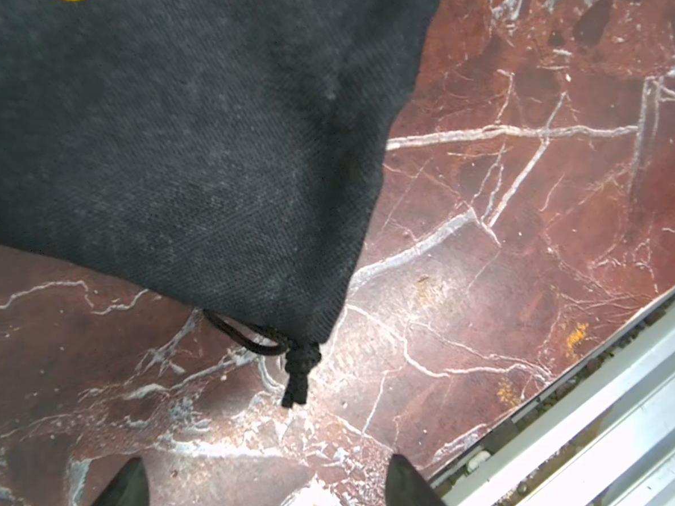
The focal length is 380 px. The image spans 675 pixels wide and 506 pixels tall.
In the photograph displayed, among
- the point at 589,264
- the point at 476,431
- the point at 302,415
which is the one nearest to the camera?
the point at 302,415

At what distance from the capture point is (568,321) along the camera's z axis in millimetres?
217

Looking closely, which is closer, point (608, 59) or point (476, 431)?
point (476, 431)

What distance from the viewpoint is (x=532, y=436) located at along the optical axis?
0.21 metres

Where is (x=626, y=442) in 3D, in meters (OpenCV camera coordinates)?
(0.142, 0.090, 0.225)

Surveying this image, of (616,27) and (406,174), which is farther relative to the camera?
(616,27)

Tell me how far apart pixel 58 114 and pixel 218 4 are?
2.36 inches

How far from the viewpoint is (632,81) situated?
23.0 cm

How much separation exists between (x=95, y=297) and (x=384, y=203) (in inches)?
5.36

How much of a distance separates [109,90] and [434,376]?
17.7 centimetres

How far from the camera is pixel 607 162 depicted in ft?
0.74

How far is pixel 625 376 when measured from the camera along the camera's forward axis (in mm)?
227

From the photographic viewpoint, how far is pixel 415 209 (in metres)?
0.19

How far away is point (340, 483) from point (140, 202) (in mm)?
146

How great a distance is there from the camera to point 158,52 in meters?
0.11

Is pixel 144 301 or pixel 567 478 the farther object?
pixel 567 478

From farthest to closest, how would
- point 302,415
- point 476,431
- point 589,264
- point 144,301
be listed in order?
point 589,264 → point 476,431 → point 302,415 → point 144,301

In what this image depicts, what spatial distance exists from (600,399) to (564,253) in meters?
0.07

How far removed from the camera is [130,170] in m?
0.12

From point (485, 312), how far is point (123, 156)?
17.4cm

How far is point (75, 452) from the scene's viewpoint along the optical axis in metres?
0.14

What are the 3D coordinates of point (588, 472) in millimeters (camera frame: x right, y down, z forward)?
(121, 103, 218)

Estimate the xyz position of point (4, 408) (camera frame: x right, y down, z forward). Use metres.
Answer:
(-0.138, 0.061, 0.135)
